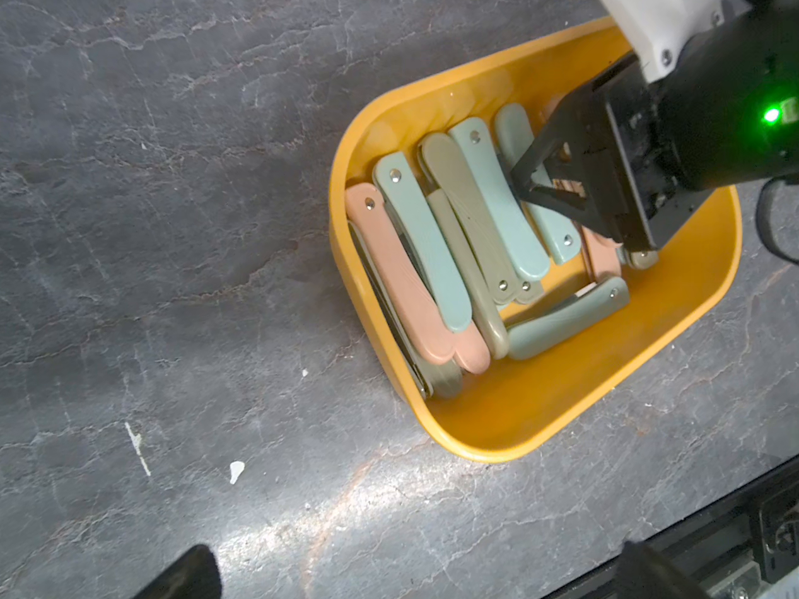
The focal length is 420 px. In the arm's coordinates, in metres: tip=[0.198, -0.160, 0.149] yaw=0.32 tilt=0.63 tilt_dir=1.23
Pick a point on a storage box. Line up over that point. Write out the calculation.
Storage box: at (510, 408)
Where the gripper would land: (306, 429)
Gap right in the image ≈ 0.100 m
Gap up in the image ≈ 0.009 m
Image right, in the arm's axes = (cos(yaw), sin(yaw)) = (cos(0.32), sin(0.32)) = (0.949, 0.315)
Image up, in the arm's axes = (-sin(yaw), cos(yaw)) = (-0.315, 0.949)
Move = gap right · image right + gap up · image up = 0.100 · (0.949, 0.315) + 0.009 · (-0.315, 0.949) = (0.092, 0.040) m
New position = tip + move = (0.198, -0.160) + (0.092, 0.040) = (0.290, -0.120) m
Distance to move = √(0.092² + 0.040²) = 0.100 m
Already lined up (within 0.02 m)? 0.100 ≥ 0.02, so no
